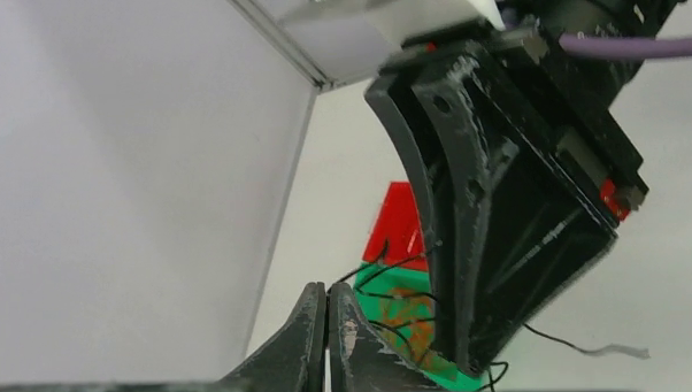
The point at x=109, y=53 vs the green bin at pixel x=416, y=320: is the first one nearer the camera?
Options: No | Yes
No

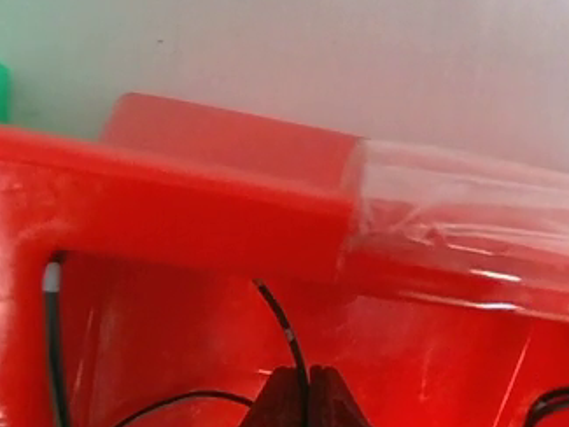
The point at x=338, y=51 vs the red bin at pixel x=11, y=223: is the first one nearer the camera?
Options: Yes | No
No

